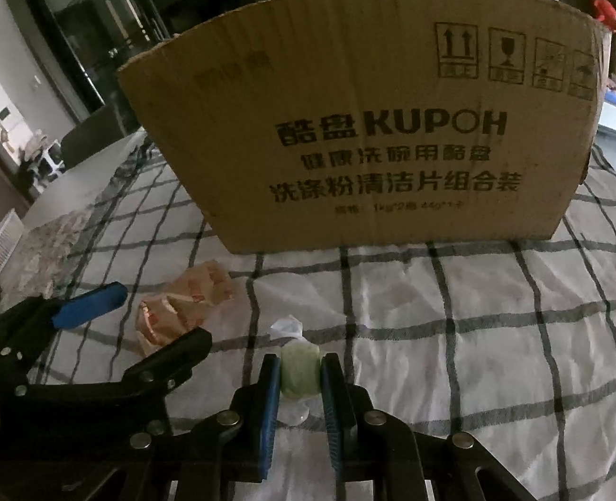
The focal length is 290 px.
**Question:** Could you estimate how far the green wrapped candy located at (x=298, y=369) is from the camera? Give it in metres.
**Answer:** ~0.116 m

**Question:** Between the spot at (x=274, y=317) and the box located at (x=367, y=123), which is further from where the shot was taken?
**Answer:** The spot at (x=274, y=317)

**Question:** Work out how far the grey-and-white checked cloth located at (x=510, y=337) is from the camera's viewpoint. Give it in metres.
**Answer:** ~0.124 m

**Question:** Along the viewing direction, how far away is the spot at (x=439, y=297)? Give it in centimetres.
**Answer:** ~15.0 cm

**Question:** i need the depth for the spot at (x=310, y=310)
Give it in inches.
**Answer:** ~6.5 in

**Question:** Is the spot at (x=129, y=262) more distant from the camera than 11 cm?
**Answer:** Yes

